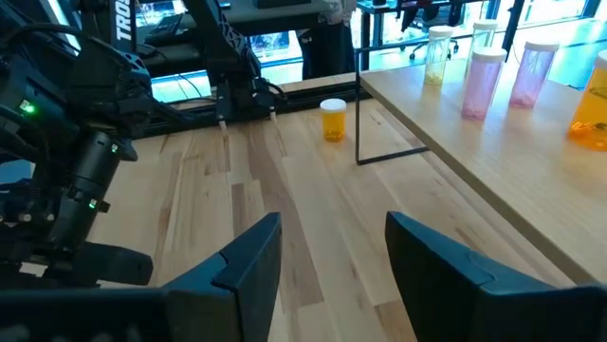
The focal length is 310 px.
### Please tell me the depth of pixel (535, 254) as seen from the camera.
33.6 centimetres, roughly.

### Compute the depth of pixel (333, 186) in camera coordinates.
Somewhere near 45.5 centimetres.

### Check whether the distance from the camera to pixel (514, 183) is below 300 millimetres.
Yes.

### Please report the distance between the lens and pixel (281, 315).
Its depth is about 30.1 centimetres.

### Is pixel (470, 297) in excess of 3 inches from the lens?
No.

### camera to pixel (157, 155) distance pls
Roughly 56.5 centimetres.

